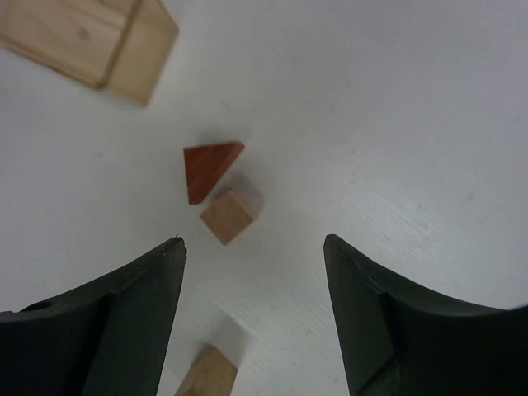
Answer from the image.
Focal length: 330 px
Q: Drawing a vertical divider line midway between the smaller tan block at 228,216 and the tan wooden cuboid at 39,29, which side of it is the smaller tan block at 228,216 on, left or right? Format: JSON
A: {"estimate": "right"}
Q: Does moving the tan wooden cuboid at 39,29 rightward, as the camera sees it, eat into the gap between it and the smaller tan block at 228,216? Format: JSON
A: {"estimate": "yes"}
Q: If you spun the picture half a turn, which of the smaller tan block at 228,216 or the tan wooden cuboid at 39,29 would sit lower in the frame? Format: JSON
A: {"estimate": "the tan wooden cuboid"}
